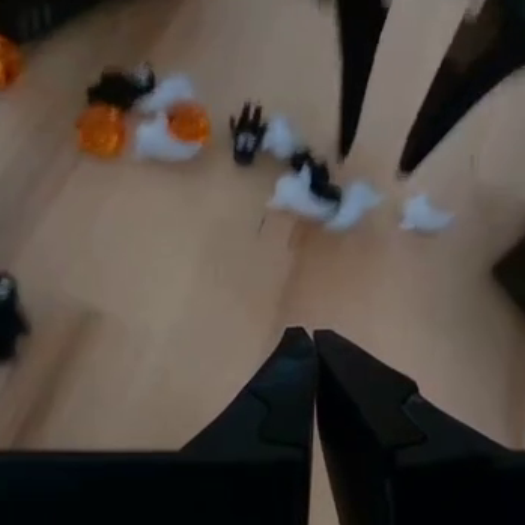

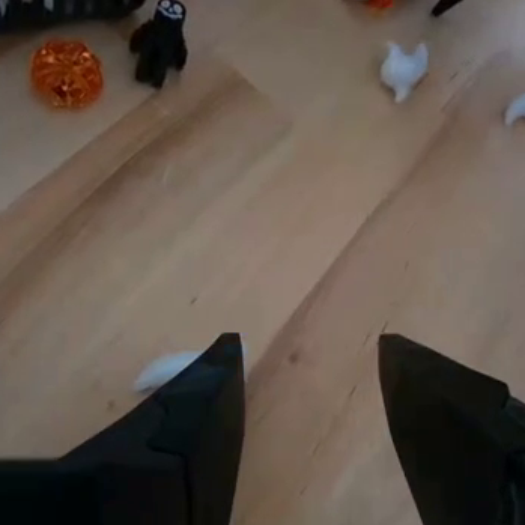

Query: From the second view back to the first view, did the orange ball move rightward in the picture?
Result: Yes
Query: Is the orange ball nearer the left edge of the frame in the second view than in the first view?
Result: Yes
